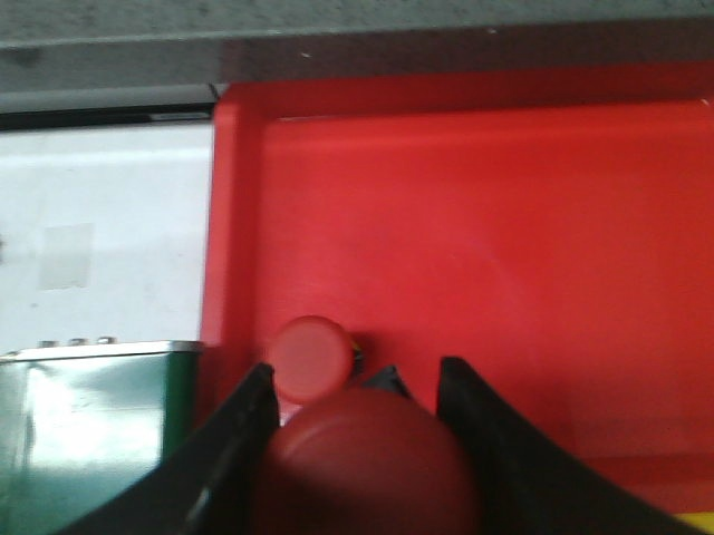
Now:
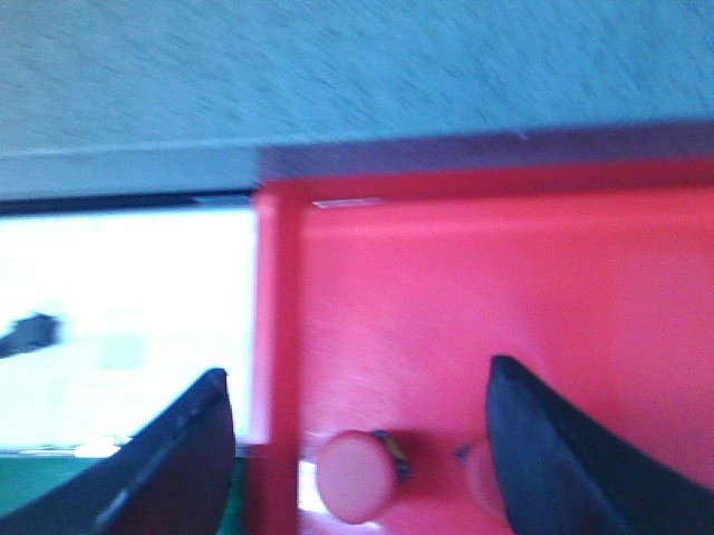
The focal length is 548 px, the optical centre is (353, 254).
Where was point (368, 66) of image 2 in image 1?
out of view
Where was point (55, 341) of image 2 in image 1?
out of view
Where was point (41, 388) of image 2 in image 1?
out of view
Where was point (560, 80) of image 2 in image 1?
out of view
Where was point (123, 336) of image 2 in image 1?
[70, 248]
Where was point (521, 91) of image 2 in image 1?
out of view
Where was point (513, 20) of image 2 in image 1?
out of view
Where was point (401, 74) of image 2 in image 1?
out of view
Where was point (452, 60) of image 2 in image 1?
out of view
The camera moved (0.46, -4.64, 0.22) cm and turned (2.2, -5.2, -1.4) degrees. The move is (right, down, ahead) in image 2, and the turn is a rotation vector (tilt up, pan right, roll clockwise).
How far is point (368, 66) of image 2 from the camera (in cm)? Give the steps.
Same point in image 1: out of view, so can't triangulate
Depth ≈ 28.3 cm
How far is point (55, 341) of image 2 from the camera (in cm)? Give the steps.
Same point in image 1: out of view, so can't triangulate
Depth ≈ 35.8 cm
